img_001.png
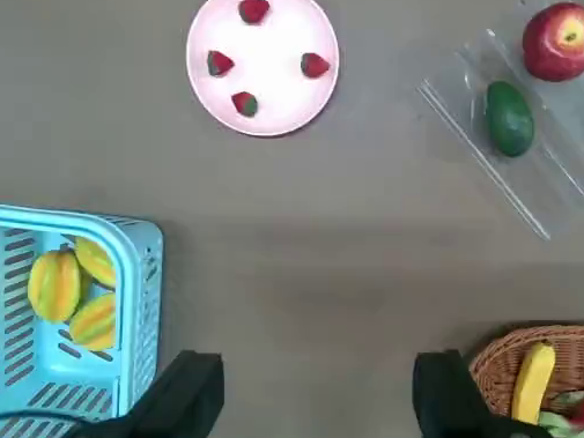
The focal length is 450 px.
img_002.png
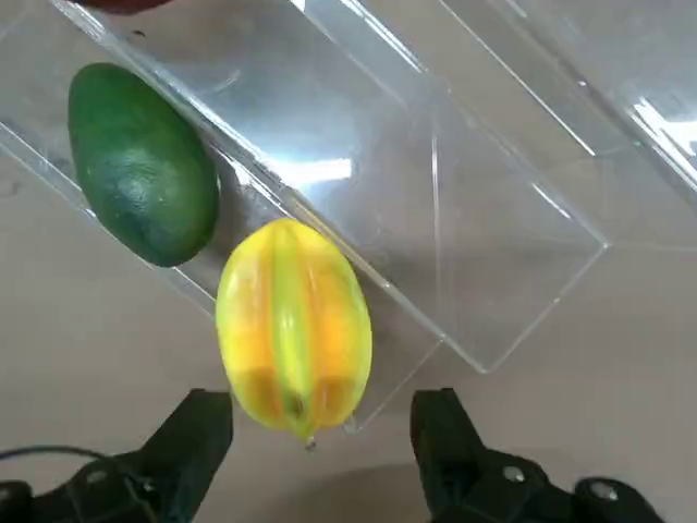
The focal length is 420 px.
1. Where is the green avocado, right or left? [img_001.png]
right
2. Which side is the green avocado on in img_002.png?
left
